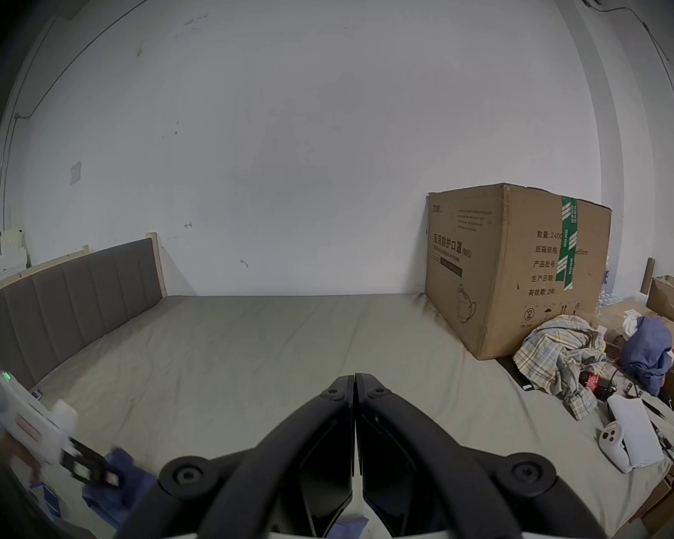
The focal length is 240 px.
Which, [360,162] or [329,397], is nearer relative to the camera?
[329,397]

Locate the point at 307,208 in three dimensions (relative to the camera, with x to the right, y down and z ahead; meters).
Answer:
(-0.143, -0.286, 1.101)

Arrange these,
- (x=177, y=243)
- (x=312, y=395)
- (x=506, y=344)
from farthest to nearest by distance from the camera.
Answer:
(x=177, y=243)
(x=506, y=344)
(x=312, y=395)

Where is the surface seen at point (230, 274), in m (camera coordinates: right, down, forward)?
(-0.571, 0.023, 1.202)

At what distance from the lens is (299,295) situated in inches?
47.57

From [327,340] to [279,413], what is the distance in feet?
1.071

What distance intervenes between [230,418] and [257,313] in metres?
0.571

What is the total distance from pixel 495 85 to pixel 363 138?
84.3 cm

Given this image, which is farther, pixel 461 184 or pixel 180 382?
pixel 461 184

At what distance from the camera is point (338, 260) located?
1.152 metres

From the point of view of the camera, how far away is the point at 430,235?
3.474 feet

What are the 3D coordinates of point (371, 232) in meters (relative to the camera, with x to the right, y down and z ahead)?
(0.162, -0.173, 1.112)

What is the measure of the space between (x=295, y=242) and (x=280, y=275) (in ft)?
0.624

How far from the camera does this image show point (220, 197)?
110.6cm

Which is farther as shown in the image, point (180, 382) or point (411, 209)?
point (411, 209)

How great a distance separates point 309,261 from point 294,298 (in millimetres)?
190

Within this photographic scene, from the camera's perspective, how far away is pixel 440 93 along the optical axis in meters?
0.904

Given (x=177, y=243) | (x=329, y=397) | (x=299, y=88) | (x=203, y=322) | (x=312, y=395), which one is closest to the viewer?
(x=329, y=397)

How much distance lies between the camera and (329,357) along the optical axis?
0.662m

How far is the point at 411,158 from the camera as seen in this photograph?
1.011 meters

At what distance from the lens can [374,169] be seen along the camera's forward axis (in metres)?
1.037

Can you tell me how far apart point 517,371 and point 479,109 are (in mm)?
1214

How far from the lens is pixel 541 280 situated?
0.503m
